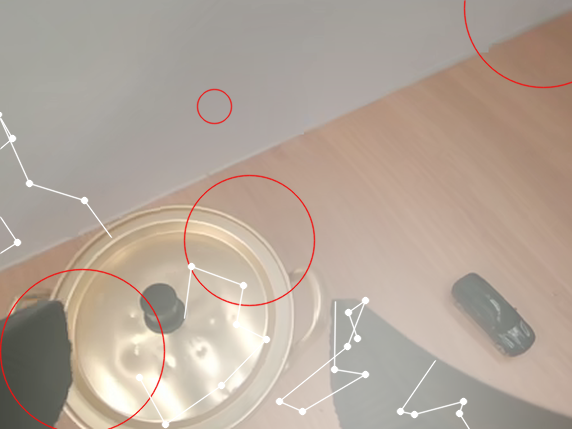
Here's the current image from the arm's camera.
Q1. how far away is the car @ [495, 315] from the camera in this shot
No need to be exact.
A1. 38 centimetres

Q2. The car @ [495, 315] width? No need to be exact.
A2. 3 centimetres

